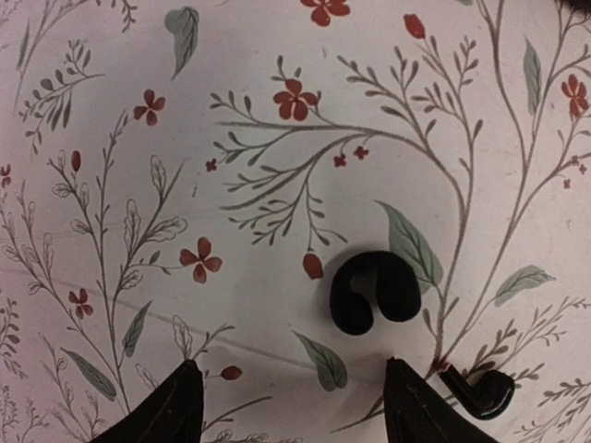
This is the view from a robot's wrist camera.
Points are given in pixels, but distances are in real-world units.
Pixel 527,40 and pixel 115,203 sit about 15.8 centimeters from each other.
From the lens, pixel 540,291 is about 8.5 centimeters away.
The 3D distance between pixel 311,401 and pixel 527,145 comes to 11.4 centimeters.
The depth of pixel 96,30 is 9.6 centimeters.
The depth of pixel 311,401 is 9.8 centimeters.
